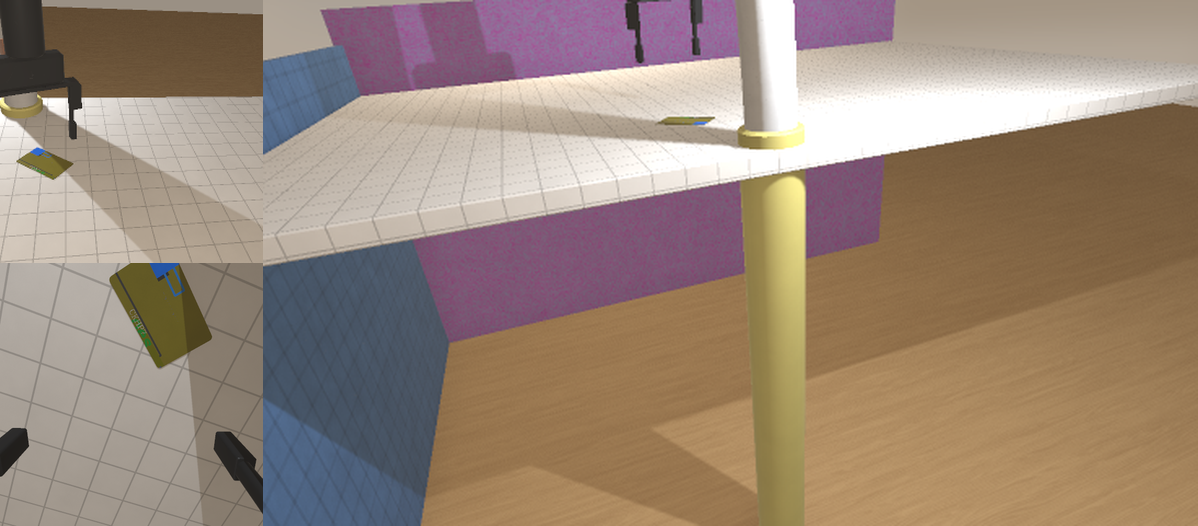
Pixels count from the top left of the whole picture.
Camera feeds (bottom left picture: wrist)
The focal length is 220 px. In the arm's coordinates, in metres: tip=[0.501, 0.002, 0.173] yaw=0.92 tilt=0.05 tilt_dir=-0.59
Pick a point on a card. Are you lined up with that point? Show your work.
Card: pixel (161, 309)
Where the gripper would land: (126, 390)
Error right in the picture ≈ 0.030 m
Error up in the picture ≈ 0.072 m
Picture right, in the arm's axes = (cos(yaw), sin(yaw)) = (cos(0.92), sin(0.92)) = (0.606, 0.796)
Picture up, in the arm's axes = (-sin(yaw), cos(yaw)) = (-0.796, 0.606)
Move = error right × picture right + error up × picture up = 0.030 × (0.606, 0.796) + 0.072 × (-0.796, 0.606) = (-0.039, 0.068) m
New position = tip + move = (0.501, 0.002) + (-0.039, 0.068) = (0.462, 0.070) m
Distance to move = √((-0.039)² + 0.068²) = 0.078 m
Lined up (within 0.02 m)? 0.078 ≥ 0.02, so no
